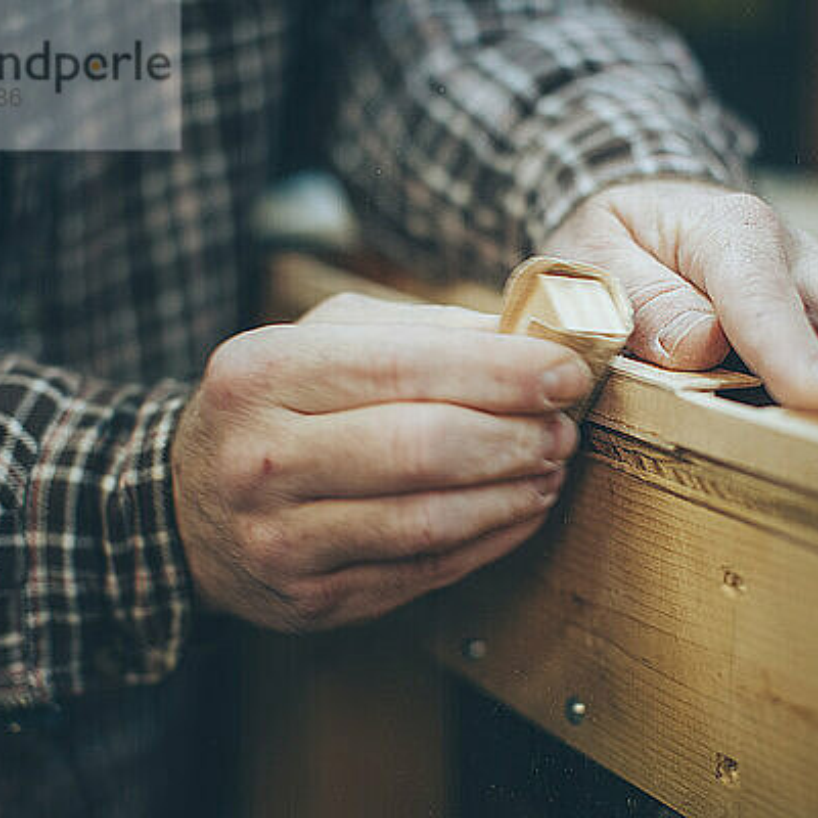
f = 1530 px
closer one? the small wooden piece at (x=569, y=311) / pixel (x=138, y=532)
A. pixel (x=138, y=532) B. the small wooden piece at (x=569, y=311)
B
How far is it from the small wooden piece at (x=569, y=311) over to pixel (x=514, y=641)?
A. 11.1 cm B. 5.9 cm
A
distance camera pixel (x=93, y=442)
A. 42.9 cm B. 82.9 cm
A
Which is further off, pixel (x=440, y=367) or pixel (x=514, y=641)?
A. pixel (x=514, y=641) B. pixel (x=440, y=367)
A
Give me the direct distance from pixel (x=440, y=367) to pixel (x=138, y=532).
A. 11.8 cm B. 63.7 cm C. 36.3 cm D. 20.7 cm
A
